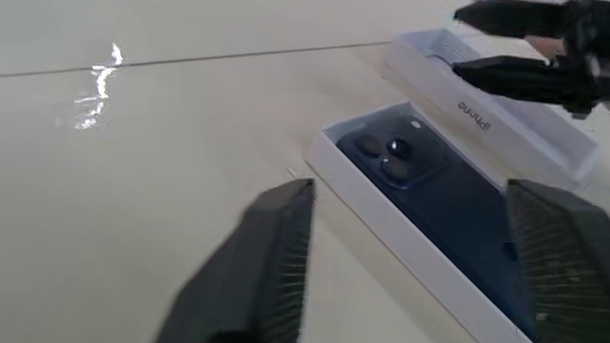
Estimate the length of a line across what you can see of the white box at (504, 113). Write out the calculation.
Actual size ≈ 19.3 cm
Edge pixels: (405, 34), (587, 180)
Size in pixels = √((587 - 405)² + (180 - 34)²) = 233 px
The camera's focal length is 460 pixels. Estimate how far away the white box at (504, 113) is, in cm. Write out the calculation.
Depth = focal length × actual size / size in pixels = 460 × 19.3 / 233 = 38.1 cm
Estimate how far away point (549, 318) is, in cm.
7.9
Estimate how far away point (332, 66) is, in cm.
34.7
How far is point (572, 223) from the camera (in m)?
0.076
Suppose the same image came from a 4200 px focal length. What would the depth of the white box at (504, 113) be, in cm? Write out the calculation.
Depth = focal length × actual size / size in pixels = 4200 × 19.3 / 233 = 347.9 cm
